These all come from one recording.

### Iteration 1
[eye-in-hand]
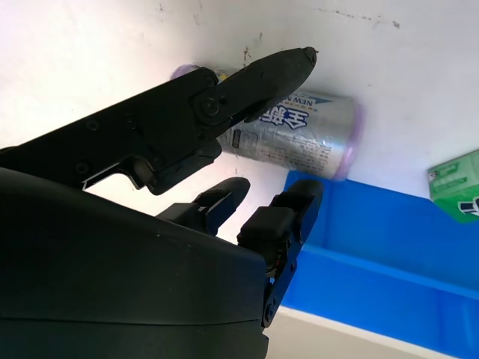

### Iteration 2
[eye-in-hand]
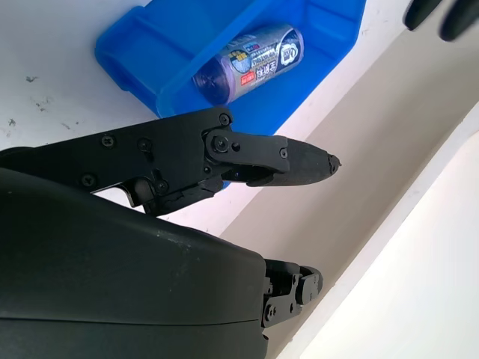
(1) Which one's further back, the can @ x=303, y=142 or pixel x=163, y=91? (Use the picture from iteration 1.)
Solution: The can @ x=303, y=142 lies farther out.
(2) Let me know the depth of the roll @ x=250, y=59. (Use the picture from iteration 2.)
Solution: Close to 25.4 cm.
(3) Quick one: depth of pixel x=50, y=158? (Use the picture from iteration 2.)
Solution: Estimated at 6.5 cm.
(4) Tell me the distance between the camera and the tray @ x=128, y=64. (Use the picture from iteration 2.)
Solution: It's about 18.0 cm away.
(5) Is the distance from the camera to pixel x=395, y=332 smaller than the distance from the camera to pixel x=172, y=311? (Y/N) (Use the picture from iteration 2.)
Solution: N
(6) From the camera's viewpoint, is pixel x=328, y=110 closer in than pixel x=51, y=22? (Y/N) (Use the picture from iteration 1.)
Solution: Y
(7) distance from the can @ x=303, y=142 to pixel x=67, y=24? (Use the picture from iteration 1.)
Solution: Looks like 18.2 cm.
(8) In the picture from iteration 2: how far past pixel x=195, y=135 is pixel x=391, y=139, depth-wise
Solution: Close to 60.4 cm.
